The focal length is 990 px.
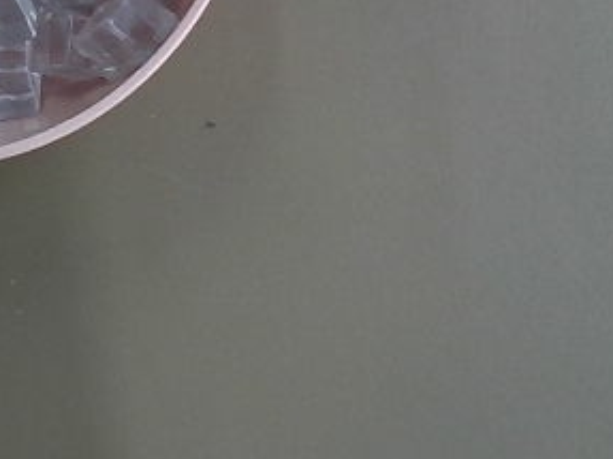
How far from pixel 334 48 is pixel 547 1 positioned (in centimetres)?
8.3

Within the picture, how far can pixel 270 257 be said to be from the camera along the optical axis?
385 millimetres

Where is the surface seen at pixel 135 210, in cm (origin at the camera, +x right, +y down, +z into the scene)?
(-6.6, -0.7, 38.0)

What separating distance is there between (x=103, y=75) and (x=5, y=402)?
0.476 ft

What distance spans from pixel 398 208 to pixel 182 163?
85 millimetres

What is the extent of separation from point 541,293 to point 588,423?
5.4 centimetres

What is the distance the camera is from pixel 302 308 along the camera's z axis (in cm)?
38.7

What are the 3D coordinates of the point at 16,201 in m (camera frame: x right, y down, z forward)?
(-0.113, -0.011, 0.376)

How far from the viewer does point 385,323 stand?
39.0cm

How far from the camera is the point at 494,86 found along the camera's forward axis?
386 mm

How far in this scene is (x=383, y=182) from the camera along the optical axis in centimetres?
38.6

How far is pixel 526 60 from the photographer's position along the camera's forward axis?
0.39m

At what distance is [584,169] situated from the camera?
1.283 feet

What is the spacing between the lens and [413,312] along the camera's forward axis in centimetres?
39.0

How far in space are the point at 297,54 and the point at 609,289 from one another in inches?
5.90

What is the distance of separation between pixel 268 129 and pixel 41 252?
10.1 centimetres

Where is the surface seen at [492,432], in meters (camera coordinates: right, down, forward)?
(0.071, 0.078, 0.396)

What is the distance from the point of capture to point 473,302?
392mm
